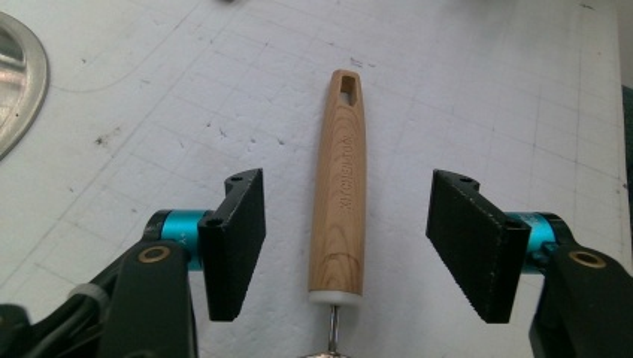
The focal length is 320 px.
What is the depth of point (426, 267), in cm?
14.3
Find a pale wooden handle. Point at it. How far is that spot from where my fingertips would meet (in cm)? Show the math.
Where the fingertips would meet: pixel (346, 197), depth ~ 11.2 cm
Pale wooden handle: pixel (341, 185), depth ~ 14.2 cm
Forward = object depth - fingertip depth = 14.2 - 11.2 = 3.0 cm
Right of the fingertips ~ 0.1 cm
Down from the fingertips ~ -0.3 cm
Total distance = sqrt(forward**2 + right**2 + down**2) = sqrt(3.0**2 + 0.1**2 + (-0.3)**2) = 3.0 cm
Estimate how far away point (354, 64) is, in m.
0.198
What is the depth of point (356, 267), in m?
0.125
